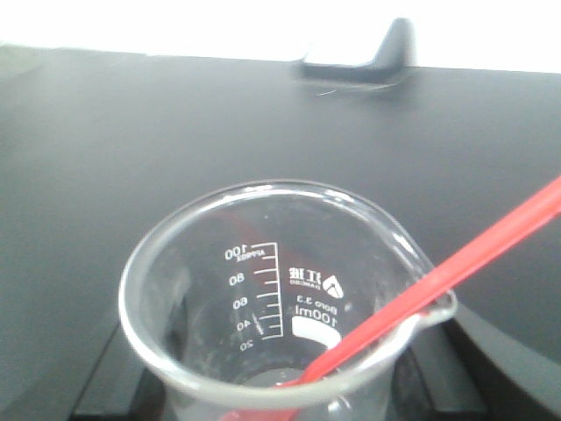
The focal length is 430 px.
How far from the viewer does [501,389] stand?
70 mm

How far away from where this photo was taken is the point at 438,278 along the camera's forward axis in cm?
8.2

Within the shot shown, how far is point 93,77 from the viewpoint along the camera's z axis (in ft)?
2.802

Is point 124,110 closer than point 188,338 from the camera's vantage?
No

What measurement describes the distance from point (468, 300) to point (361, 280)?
0.642 feet

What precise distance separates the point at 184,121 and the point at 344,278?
0.530 meters

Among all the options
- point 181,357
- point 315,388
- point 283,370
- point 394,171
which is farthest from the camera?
point 394,171

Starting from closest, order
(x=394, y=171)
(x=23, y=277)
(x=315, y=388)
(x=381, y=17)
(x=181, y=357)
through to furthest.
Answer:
(x=315, y=388) < (x=181, y=357) < (x=23, y=277) < (x=394, y=171) < (x=381, y=17)

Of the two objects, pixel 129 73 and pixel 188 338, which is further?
pixel 129 73

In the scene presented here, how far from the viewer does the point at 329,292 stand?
124 mm

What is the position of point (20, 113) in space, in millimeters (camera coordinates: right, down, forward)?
(-434, -138, 732)

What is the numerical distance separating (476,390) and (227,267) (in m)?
0.065

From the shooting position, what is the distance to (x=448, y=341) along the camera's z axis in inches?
3.51

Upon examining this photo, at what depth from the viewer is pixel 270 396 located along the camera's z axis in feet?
0.224

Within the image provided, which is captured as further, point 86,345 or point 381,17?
point 381,17

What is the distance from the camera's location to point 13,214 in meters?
0.458

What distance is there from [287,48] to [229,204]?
2.337 feet

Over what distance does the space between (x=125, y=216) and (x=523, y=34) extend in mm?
533

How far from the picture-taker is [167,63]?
860 millimetres

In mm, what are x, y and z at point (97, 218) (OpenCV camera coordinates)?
(-179, 22, 429)

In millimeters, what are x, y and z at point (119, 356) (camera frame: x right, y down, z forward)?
(-30, 30, 82)

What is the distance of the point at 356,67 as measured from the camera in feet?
2.045

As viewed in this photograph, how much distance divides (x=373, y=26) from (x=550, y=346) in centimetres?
55.1
